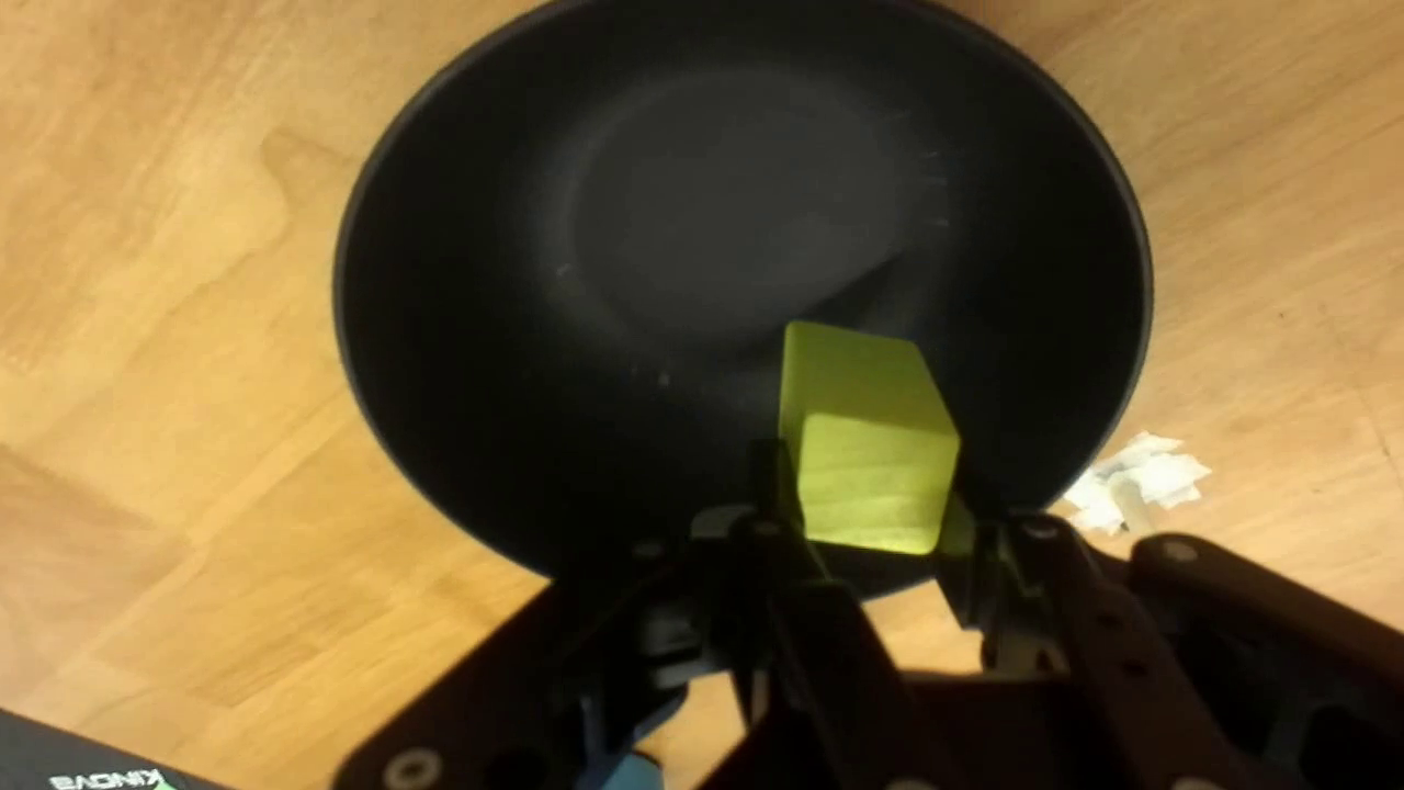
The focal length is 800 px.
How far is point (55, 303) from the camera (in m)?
0.249
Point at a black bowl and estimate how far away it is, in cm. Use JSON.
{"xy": [680, 171], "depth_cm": 21.1}
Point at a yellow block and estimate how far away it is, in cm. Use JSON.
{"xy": [870, 435], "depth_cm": 14.3}
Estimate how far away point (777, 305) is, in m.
0.238
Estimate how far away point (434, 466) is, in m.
0.203
